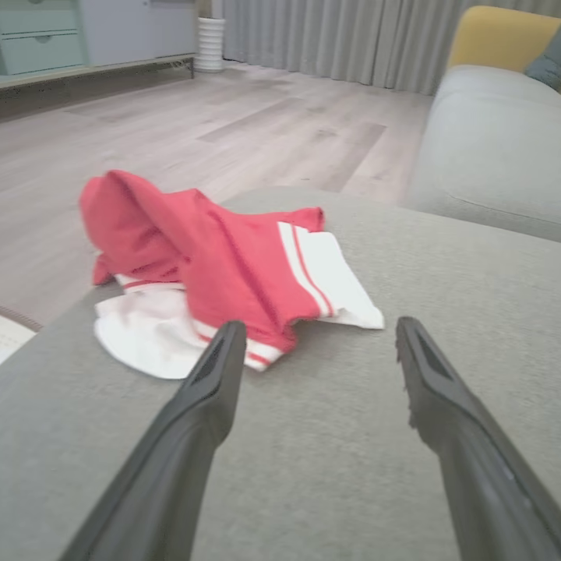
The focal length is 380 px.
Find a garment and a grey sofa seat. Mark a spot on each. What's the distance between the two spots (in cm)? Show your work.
Garment: pixel (210, 266), depth ≈ 22.0 cm
Grey sofa seat: pixel (525, 170), depth ≈ 64.2 cm
Gap across the image ≈ 45.9 cm
Depth gap = 64.2 - 22.0 = 42.2 cm
Distance = √(gap across the image² + depth gap²) = √(45.9² + 42.2²) = 62.4 cm
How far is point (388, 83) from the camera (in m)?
3.40
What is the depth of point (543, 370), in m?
0.24
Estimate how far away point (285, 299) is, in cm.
22.4
